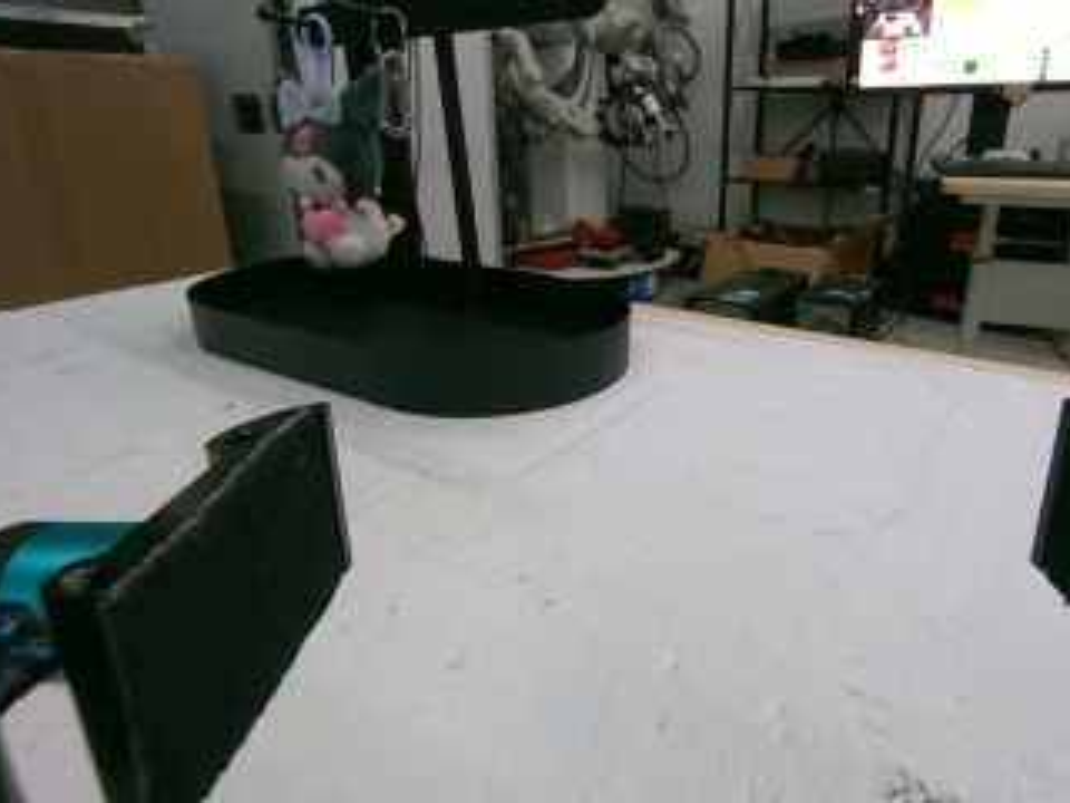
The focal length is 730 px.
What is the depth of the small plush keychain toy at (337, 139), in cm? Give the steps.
Real size ≈ 6.2 cm
Endpoints: (280, 146), (374, 136)
Size in the image = sqrt((374 - 280)^2 + (146 - 136)^2) = 95 px
Distance = focal length * real size / size in the image = 730 * 6.2 / 95 = 47.6 cm
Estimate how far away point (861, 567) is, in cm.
22.5
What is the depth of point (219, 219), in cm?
197.0
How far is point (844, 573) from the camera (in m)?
0.221
